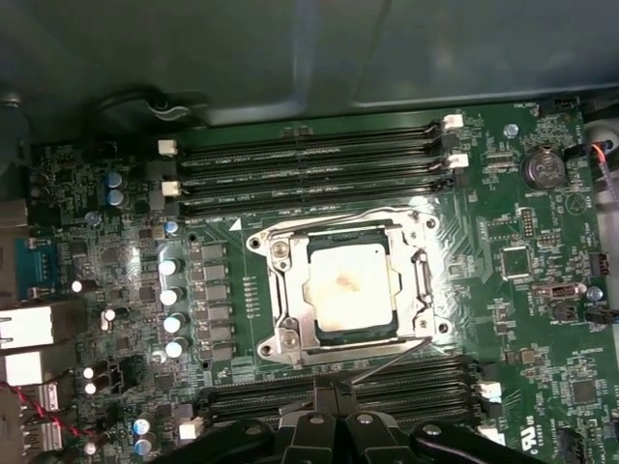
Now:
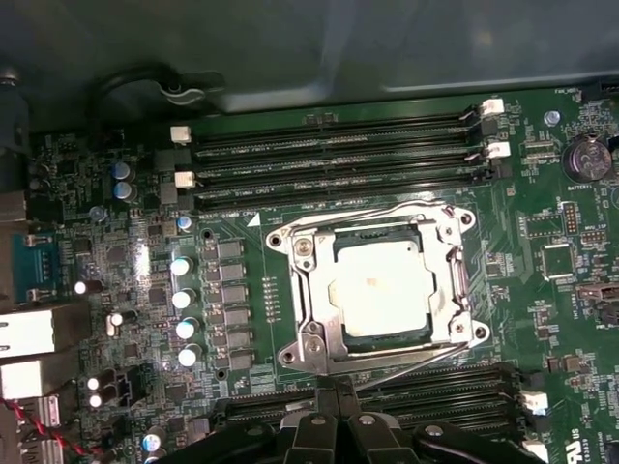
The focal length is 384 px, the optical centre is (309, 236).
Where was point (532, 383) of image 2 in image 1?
[486, 373]
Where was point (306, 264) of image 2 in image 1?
[282, 265]
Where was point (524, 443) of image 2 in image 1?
[479, 427]
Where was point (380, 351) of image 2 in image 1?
[350, 344]
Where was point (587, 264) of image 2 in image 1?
[543, 265]
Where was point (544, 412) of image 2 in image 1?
[499, 400]
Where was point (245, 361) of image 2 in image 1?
[227, 353]
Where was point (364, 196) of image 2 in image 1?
[336, 203]
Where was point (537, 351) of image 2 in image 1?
[495, 345]
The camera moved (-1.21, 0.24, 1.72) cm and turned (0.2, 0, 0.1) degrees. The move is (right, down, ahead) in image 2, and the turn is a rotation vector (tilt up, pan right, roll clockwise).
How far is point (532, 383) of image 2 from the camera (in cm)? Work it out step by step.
Same point in image 1: (486, 373)
Lens distortion: small
Corrected for the turn = (486, 373) rotated by (-0.2, 0, -0.1) degrees = (486, 374)
Parallax in x = 486 - 532 = -46 px
Pixels from centre = 486 - 309 = 177 px
Depth = (focal length * move right - pixels from centre * move ahead) / parallax = (384 * (-1.21) - 177 * 1.72) / (-46) = (-464.64 - 304.44) / (-46) = -769.08 / (-46) = 16.7 cm
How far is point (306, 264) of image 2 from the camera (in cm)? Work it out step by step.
Same point in image 1: (282, 265)
Lens distortion: small
Corrected for the turn = (282, 265) rotated by (-0.2, 0, -0.1) degrees = (282, 266)
Parallax in x = 282 - 306 = -24 px
Pixels from centre = 282 - 309 = -27 px
Depth = (focal length * move right - pixels from centre * move ahead) / parallax = (384 * (-1.21) - (-27) * 1.72) / (-24) = (-464.64 - (-46.44)) / (-24) = -418.2 / (-24) = 17.4 cm
